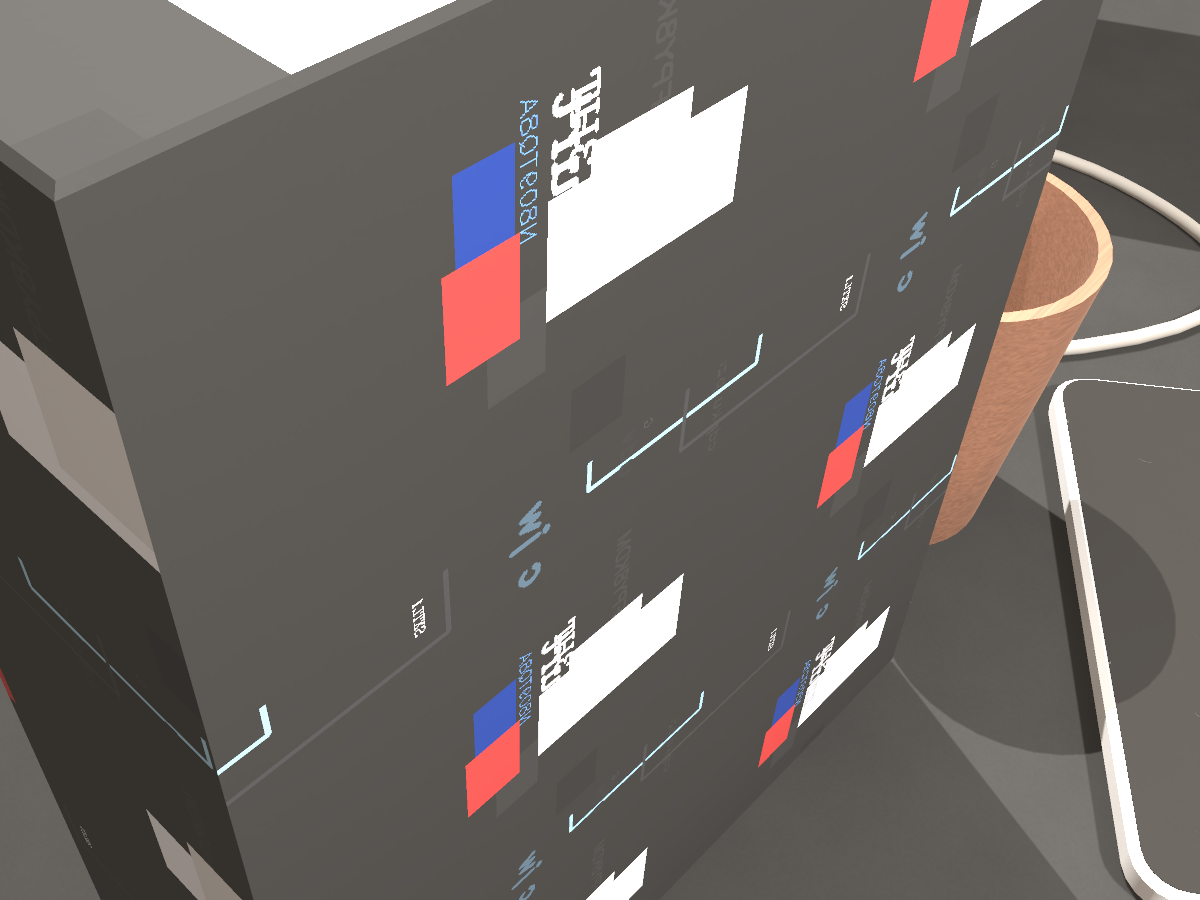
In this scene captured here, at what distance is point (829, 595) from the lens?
256 millimetres

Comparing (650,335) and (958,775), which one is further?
(958,775)

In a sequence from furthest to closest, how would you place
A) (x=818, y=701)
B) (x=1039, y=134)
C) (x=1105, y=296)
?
(x=1105, y=296), (x=818, y=701), (x=1039, y=134)

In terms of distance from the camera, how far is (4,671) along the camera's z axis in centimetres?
18.7

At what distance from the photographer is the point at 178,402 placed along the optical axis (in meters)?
0.104

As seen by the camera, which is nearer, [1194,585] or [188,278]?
[188,278]

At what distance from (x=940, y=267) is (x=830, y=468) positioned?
0.035 metres

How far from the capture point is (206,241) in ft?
0.320

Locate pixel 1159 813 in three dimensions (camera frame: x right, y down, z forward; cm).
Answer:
(11.5, 7.5, 28.6)

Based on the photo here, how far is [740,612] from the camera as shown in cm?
22.4

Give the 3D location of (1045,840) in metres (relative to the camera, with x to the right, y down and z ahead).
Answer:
(0.093, 0.081, 0.290)

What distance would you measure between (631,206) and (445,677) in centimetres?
5.8

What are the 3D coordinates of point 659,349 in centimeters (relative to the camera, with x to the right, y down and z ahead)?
(0.7, -1.1, 15.7)

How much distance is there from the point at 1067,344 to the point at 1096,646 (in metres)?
0.070

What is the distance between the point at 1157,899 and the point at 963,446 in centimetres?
10.2

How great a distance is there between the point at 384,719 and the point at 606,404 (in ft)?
0.139

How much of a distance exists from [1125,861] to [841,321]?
154mm

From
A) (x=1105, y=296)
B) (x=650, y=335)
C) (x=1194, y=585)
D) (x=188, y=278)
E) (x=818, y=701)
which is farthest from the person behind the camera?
(x=1105, y=296)

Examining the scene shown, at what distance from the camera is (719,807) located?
275 mm

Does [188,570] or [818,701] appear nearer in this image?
[188,570]

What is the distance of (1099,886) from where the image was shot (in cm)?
28.3

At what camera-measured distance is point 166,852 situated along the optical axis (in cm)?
17.3

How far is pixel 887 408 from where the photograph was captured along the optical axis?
226 mm
